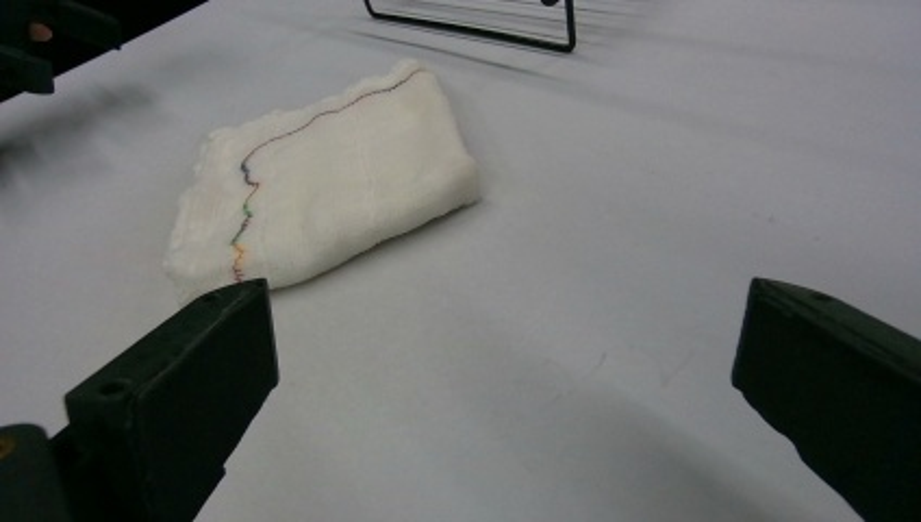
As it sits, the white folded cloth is 21 millimetres tall.
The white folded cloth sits 215 millimetres from the camera.
